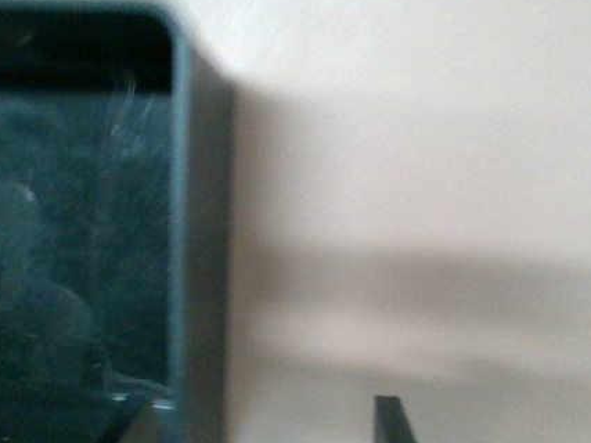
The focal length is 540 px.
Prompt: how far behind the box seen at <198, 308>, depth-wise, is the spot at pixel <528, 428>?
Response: 6.6 cm

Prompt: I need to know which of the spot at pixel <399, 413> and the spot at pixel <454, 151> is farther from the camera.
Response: The spot at pixel <454, 151>

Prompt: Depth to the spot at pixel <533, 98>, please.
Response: 25.1 cm

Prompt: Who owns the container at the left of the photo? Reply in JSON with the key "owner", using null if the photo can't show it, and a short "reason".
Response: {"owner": null, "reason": "The photo doesn't show who owns the container."}

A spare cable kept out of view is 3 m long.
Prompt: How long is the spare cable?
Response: The spare cable is 3 m long.

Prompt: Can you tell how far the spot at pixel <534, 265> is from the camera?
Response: 26.1 cm

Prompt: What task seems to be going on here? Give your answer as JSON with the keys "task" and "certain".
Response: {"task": "possibly moving something into or out of the dark container, though no object is seen being held", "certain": false}

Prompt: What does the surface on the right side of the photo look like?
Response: It is a plain, pale surface with soft shadows across it.

